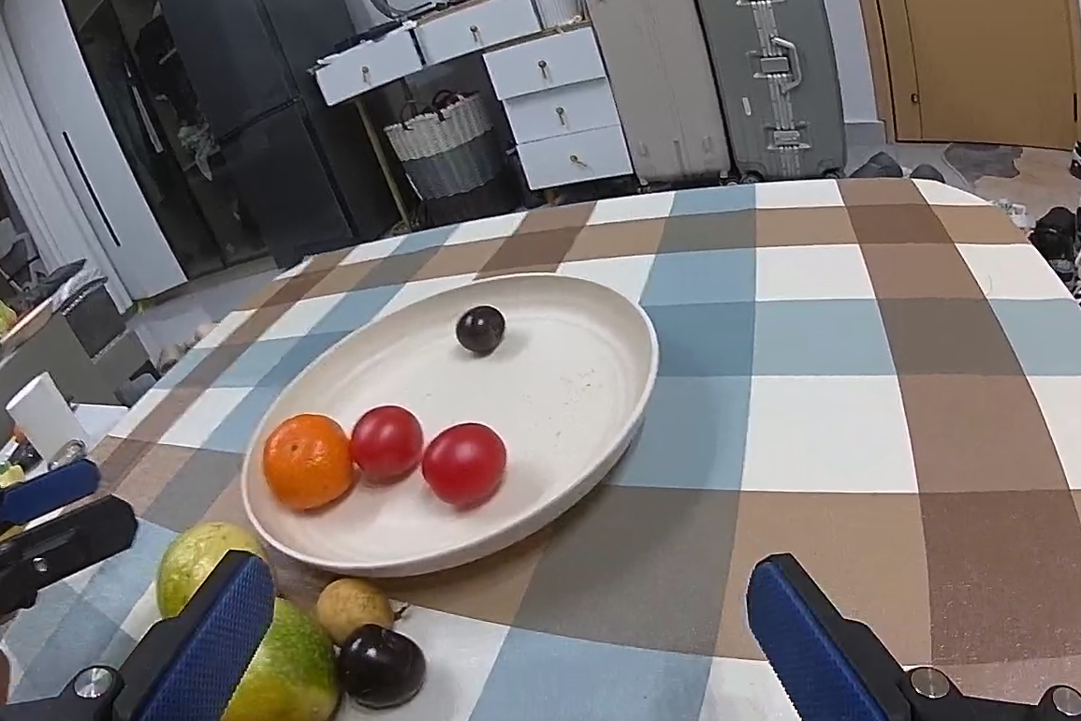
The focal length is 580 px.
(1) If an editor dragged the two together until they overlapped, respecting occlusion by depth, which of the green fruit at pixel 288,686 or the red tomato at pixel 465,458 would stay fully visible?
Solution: The green fruit.
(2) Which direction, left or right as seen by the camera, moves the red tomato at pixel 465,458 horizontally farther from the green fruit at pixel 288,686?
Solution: Right.
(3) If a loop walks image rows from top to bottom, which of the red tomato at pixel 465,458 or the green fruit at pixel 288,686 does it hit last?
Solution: The green fruit.
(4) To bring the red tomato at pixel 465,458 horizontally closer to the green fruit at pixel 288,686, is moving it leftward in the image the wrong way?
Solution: No.
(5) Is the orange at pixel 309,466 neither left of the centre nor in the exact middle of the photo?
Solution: No.
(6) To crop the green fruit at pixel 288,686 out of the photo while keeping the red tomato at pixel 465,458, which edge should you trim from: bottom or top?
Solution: Bottom.
